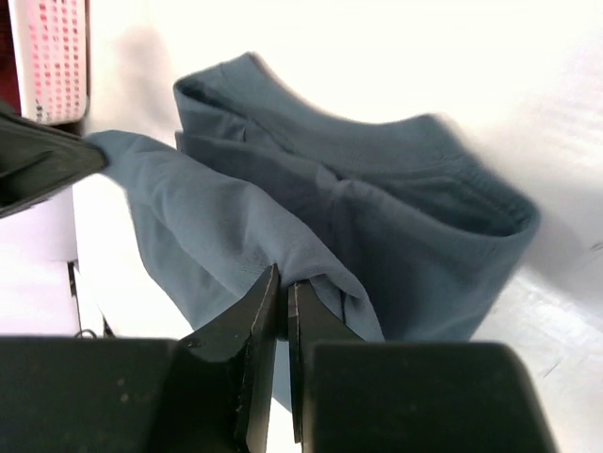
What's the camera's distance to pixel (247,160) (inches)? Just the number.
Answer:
10.0
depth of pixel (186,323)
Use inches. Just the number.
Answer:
17.1
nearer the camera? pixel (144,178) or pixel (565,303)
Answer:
pixel (565,303)
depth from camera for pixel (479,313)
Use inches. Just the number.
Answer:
6.7
